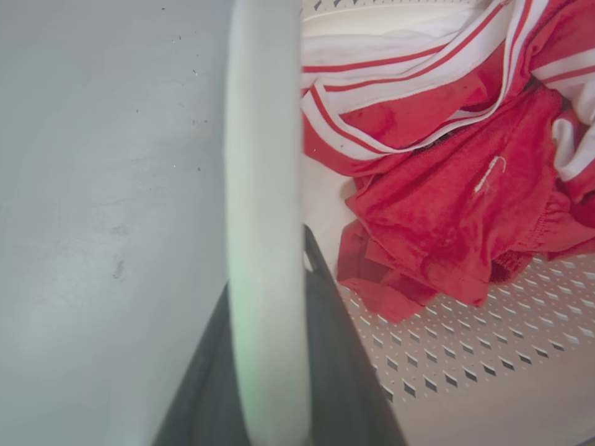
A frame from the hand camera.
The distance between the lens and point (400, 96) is 0.194 m.
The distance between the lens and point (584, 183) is 0.177 m.
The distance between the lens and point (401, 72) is 0.194 m.
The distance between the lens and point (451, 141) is 0.198 m.
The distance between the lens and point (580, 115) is 0.174 m.
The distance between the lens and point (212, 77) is 0.260 m.
